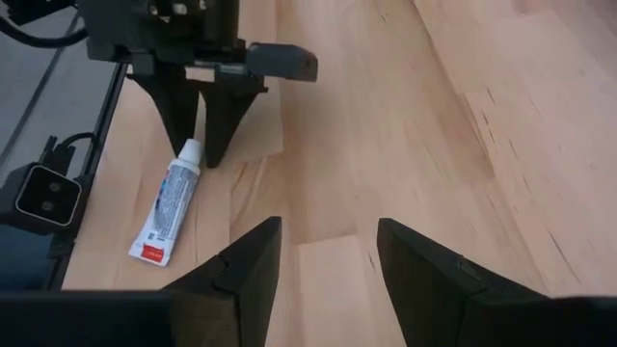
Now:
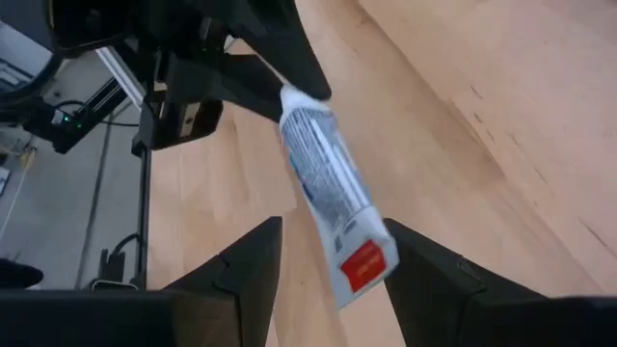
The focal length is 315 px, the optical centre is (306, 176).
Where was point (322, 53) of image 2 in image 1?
[349, 11]
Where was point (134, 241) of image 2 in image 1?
[88, 140]
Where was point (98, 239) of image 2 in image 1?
[28, 139]
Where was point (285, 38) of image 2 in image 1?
moved
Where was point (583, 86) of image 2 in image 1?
[586, 118]
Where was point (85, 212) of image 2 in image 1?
[19, 106]
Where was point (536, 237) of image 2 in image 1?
[507, 237]
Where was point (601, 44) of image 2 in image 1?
[612, 87]
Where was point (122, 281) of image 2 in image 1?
[67, 175]
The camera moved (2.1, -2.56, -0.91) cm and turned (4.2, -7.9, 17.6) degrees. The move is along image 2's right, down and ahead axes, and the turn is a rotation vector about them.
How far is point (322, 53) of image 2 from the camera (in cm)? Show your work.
In image 1: (349, 11)
Lens distortion: small
Without the rotation = (349, 11) rotated by (-4.2, 7.9, -17.6) degrees = (343, 25)
Disparity in y = 25 - 53 = -28 px
Pixels from centre = 25 - 176 = -151 px
Depth = (focal length * move down - pixels from centre * move ahead) / disparity = (315 * (-2.56) - (-151) * (-0.91)) / (-28) = (-806.4 - 137.41) / (-28) = -943.81 / (-28) = 33.7 cm
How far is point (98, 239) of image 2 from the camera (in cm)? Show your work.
In image 1: (28, 139)
Lens distortion: small
Without the rotation = (28, 139) rotated by (-4.2, 7.9, -17.6) degrees = (101, 236)
Disparity in x = 101 - 98 = 3 px, too small to triangulate
Depth: about 202.5 cm
